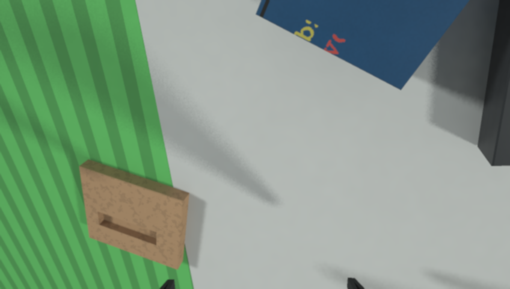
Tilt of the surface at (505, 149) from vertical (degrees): 90
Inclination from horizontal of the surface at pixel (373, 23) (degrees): 0
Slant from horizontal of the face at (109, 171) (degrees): 90
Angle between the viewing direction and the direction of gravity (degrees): 33
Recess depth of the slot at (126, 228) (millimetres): 5
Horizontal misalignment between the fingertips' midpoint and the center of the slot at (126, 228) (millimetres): 103
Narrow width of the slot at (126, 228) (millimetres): 13
